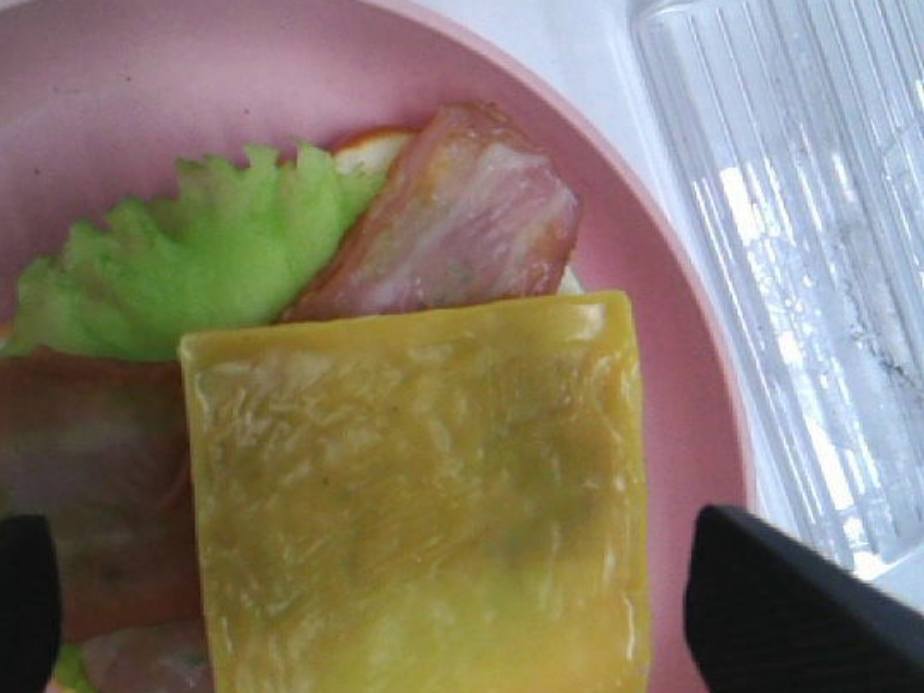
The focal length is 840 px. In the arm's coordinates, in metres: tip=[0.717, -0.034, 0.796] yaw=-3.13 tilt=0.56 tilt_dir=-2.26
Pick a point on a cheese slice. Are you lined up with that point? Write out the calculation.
Cheese slice: pixel (420, 497)
Spot straight below the gripper: (316, 543)
Gap right in the image ~ 0.019 m
Gap up in the image ~ 0.008 m
Image right, in the arm's axes = (cos(yaw), sin(yaw)) = (cos(-3.13), sin(-3.13)) = (-1.000, -0.012)
Image up, in the arm's axes = (-sin(yaw), cos(yaw)) = (0.012, -1.000)
Move = gap right * image right + gap up * image up = 0.019 * (-1.000, -0.012) + 0.008 * (0.012, -1.000) = (-0.019, -0.008) m
New position = tip + move = (0.717, -0.034) + (-0.019, -0.008) = (0.698, -0.042) m
Distance to move = sqrt((-0.019)**2 + (-0.008)**2) = 0.021 m
Lined up (within 0.02 m)? 0.021 >= 0.02, so no
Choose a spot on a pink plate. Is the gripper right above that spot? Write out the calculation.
Pink plate: pixel (52, 96)
Spot straight below the gripper: (316, 543)
Gap right in the image ~ -0.043 m
Gap up in the image ~ 0.079 m
Image right, in the arm's axes = (cos(yaw), sin(yaw)) = (cos(-3.13), sin(-3.13)) = (-1.000, -0.012)
Image up, in the arm's axes = (-sin(yaw), cos(yaw)) = (0.012, -1.000)
Move = gap right * image right + gap up * image up = -0.043 * (-1.000, -0.012) + 0.079 * (0.012, -1.000) = (0.044, -0.078) m
New position = tip + move = (0.717, -0.034) + (0.044, -0.078) = (0.761, -0.112) m
Distance to move = sqrt(0.044**2 + (-0.078)**2) = 0.090 m
Lined up (within 0.02 m)? 0.090 >= 0.02, so no
